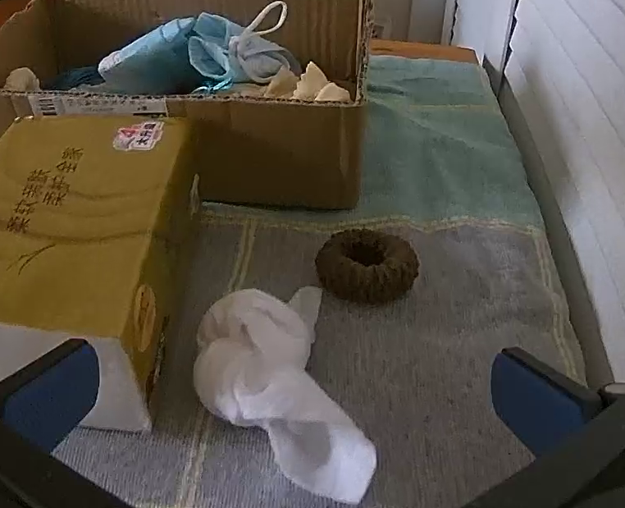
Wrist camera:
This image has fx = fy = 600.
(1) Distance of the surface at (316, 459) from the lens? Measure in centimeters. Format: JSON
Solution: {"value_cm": 19.0}
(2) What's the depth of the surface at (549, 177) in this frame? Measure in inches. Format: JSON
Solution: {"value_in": 13.8}
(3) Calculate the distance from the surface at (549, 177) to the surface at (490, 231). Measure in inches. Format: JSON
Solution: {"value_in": 3.5}
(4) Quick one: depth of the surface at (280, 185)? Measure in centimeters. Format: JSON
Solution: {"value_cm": 29.8}
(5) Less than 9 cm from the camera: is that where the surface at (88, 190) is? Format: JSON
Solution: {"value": false}
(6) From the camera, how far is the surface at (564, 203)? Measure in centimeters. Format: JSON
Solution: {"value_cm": 32.0}
